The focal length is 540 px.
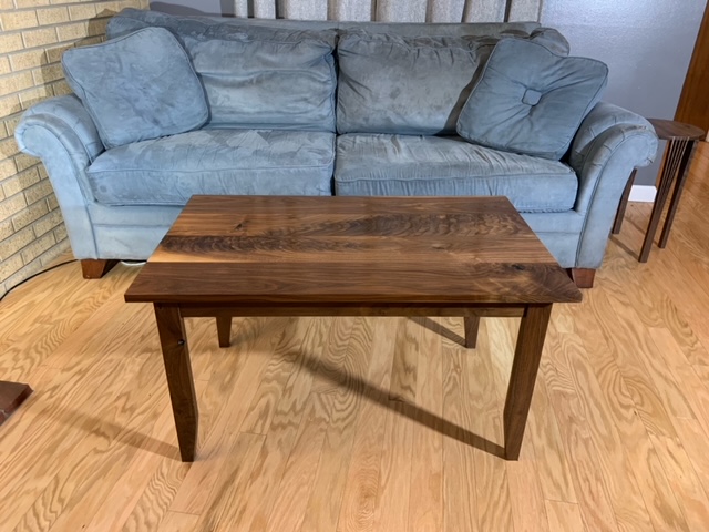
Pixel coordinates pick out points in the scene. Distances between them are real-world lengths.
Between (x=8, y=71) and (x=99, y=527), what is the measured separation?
1737 millimetres

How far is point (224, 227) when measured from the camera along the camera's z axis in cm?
146

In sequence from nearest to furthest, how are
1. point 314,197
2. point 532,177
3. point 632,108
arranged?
point 314,197
point 532,177
point 632,108

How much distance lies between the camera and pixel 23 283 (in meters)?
2.19

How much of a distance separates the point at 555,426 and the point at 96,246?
1.83 metres

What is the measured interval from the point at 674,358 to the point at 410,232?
1.08 metres

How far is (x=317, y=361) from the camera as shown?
1.78m

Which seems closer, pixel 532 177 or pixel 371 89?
pixel 532 177

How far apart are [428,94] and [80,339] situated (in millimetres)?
1711

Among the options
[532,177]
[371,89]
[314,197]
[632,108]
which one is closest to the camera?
[314,197]

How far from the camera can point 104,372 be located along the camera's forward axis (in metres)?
1.71

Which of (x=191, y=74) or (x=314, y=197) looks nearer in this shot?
(x=314, y=197)

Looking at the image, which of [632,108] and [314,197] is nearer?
[314,197]

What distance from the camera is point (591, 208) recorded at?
208 centimetres

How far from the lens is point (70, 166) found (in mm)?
2031

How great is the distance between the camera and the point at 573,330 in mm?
1968

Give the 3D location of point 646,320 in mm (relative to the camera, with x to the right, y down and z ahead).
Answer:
(1104, 207, 2029)

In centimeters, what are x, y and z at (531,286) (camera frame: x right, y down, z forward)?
(39, 5, 119)

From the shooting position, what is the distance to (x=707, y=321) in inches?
79.8

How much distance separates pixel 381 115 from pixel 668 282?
1.44 metres

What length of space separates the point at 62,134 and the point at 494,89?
1699 millimetres

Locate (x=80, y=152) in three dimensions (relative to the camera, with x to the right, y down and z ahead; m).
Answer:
(-1.04, -0.43, 2.03)

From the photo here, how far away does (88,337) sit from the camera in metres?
1.88
